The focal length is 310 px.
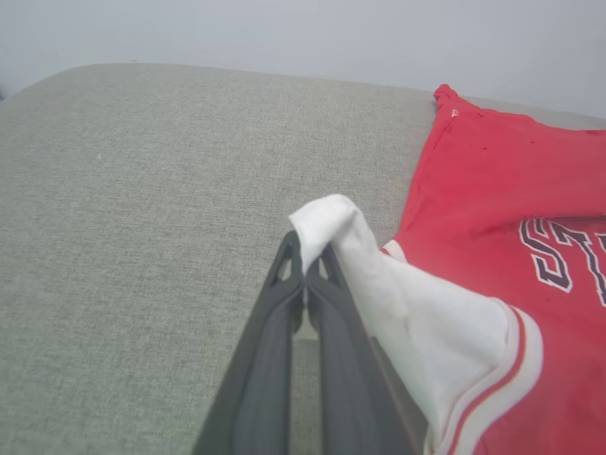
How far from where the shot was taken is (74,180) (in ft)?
0.752

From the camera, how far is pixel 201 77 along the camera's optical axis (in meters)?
0.384

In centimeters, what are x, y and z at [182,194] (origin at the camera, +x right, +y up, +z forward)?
(-8.6, 2.4, 22.3)

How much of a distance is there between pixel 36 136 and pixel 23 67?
1.896ft

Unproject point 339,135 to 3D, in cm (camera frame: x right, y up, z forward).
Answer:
(3.5, 8.7, 29.0)

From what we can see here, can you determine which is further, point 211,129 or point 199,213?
point 211,129

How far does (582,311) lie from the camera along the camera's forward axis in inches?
6.90

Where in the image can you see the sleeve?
(406, 304)

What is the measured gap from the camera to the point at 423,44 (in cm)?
55.1

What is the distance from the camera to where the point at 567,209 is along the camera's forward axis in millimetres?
209

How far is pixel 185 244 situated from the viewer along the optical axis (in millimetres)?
194

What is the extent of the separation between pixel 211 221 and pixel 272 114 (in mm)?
157

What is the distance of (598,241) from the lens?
21.1 cm

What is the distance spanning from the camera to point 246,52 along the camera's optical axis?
0.585m

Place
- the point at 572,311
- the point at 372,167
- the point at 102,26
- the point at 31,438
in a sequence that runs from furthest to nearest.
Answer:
1. the point at 102,26
2. the point at 372,167
3. the point at 572,311
4. the point at 31,438

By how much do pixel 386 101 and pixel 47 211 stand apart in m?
0.345

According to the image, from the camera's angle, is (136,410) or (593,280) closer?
(136,410)
